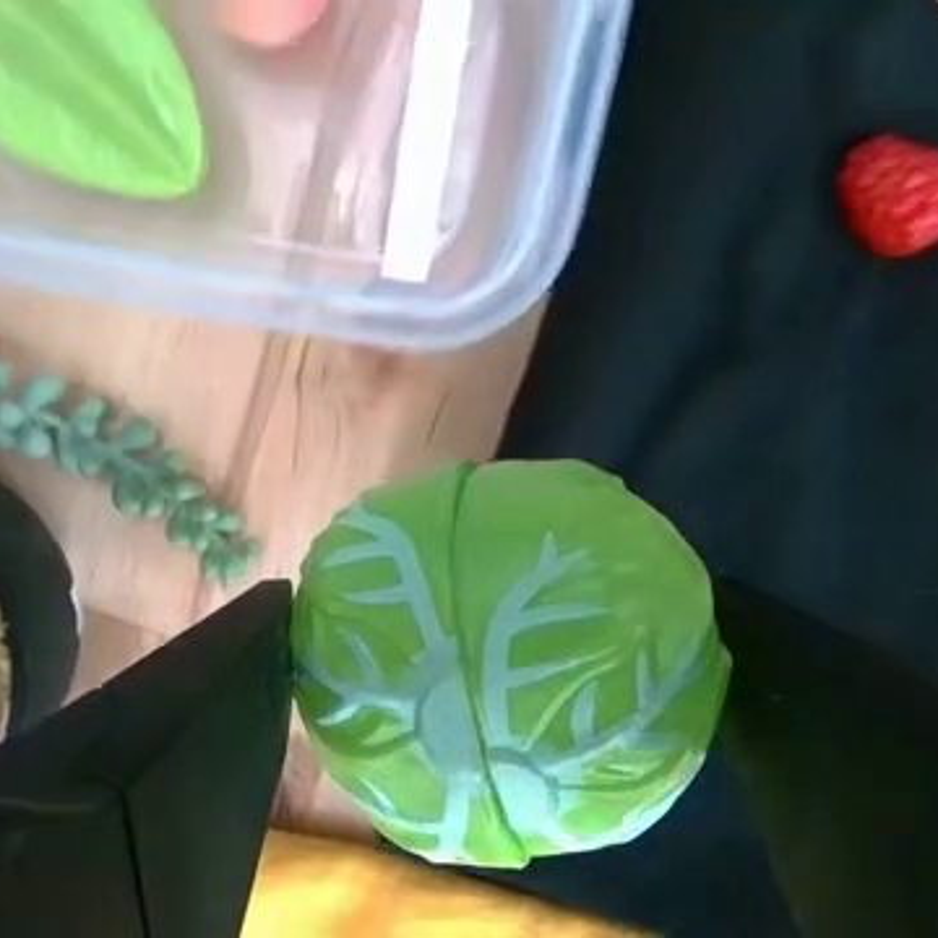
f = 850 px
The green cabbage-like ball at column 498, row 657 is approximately 47 mm in width.
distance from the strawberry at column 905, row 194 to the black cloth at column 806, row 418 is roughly 54 mm
